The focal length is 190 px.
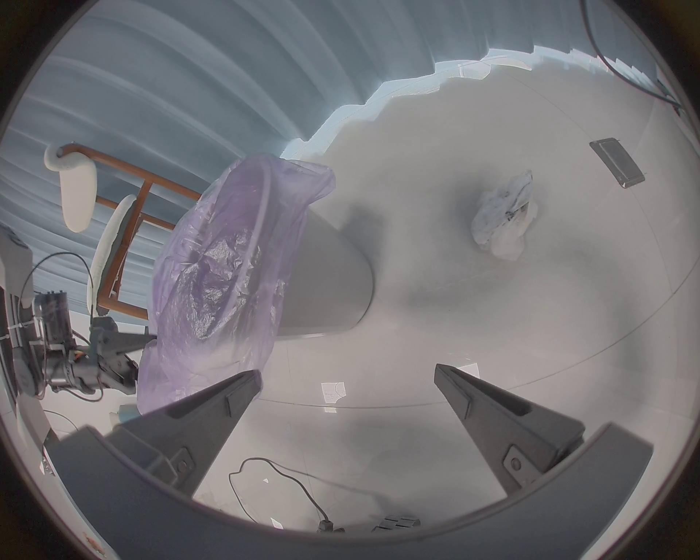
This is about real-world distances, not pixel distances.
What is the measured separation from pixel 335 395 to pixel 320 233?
0.928ft

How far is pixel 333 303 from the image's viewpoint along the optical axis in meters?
0.24

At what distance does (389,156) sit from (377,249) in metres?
0.24

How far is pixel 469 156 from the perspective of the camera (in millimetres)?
286

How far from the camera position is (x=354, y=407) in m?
0.29

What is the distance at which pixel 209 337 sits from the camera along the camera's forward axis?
11.2 cm

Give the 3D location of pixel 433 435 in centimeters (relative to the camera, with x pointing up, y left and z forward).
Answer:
(-22.6, -12.3, 21.0)

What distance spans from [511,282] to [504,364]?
112 millimetres

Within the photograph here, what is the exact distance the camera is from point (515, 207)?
17.3cm

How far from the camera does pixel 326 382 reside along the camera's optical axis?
1.080 ft

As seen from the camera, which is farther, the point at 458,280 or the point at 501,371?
the point at 458,280

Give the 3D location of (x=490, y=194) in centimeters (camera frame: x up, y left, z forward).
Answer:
(12.9, -21.3, 22.7)

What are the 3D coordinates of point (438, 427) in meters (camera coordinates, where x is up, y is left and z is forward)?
(-0.211, -0.129, 0.211)

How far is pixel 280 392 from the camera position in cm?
38.4

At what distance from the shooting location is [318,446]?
30.1 centimetres

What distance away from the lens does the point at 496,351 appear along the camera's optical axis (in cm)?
20.2

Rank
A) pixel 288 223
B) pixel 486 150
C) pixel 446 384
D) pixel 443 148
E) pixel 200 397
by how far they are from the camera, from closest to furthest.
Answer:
pixel 200 397, pixel 446 384, pixel 288 223, pixel 486 150, pixel 443 148

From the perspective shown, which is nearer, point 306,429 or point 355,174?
point 306,429

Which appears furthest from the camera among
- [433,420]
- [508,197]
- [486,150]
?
[486,150]

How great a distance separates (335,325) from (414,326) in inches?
4.81

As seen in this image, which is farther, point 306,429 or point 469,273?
point 306,429

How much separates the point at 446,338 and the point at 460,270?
105 millimetres

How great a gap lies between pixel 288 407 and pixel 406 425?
10.40 inches
